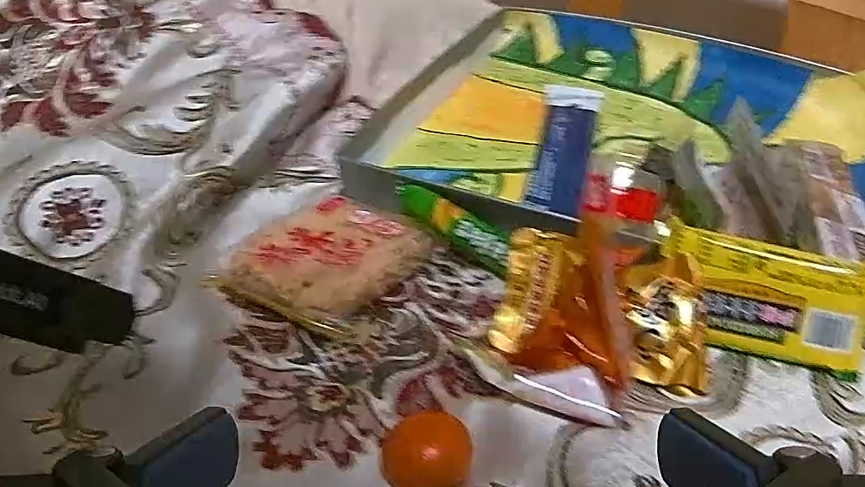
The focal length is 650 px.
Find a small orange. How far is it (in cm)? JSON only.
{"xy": [425, 451], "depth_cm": 22.5}
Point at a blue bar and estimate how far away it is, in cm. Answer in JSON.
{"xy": [563, 149], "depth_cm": 42.0}
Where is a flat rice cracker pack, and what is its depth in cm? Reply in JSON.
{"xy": [325, 267], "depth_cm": 30.8}
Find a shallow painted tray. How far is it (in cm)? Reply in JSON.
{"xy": [441, 92], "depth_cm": 49.4}
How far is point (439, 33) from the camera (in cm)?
55.1
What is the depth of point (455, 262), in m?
0.356
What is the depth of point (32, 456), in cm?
20.4
